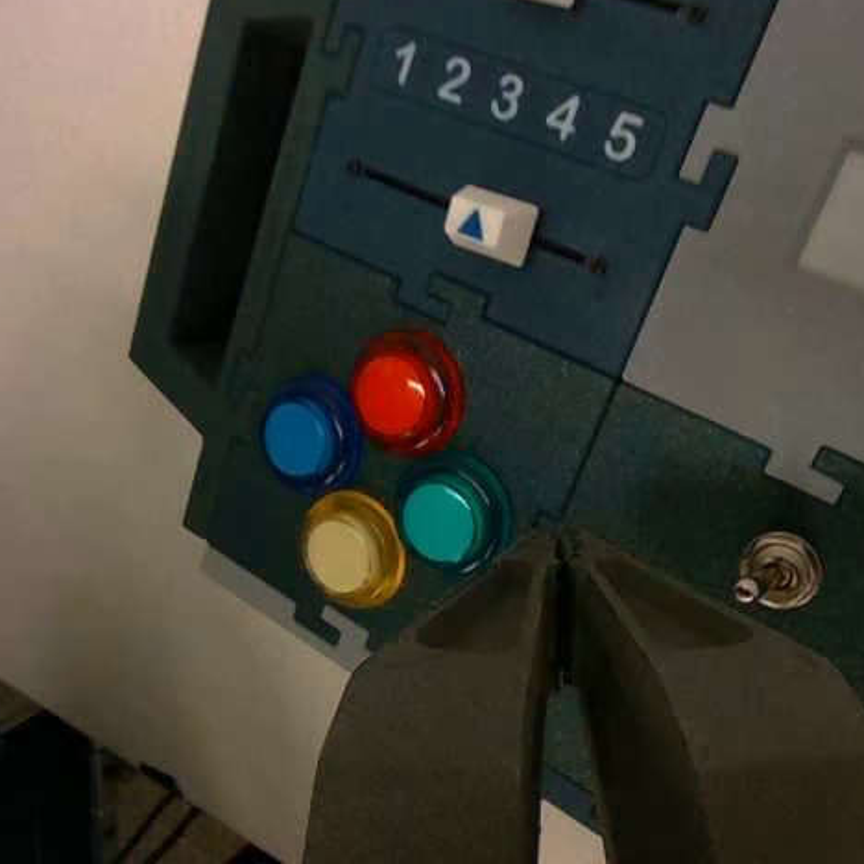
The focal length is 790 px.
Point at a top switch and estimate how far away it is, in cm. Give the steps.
Location: (778, 573)
Edges: (739, 563), (821, 578)
Size in the image = sqrt((821 - 739)^2 + (578 - 563)^2) = 83 px
Actual size: about 1.7 cm
Distance = focal length * actual size / size in the image = 790 * 1.7 / 83 = 16.2 cm
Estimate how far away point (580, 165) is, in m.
0.179
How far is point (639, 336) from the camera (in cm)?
17.8
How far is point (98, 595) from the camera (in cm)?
39.4
